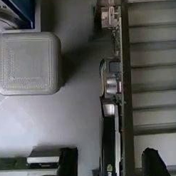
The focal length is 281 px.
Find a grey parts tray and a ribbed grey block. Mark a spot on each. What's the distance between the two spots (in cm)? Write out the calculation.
Grey parts tray: at (72, 112), depth ≈ 26.3 cm
Ribbed grey block: at (28, 62), depth ≈ 12.6 cm
Offset across the image ≈ 5.4 cm
Depth offset = 26.3 − 12.6 = 13.7 cm
Distance = √(offset across the image² + depth offset²) = √(5.4² + 13.7²) = 14.7 cm
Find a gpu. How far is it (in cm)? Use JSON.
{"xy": [113, 112], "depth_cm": 18.9}
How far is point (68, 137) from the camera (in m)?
0.26
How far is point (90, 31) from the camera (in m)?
0.27
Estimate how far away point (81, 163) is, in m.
0.26
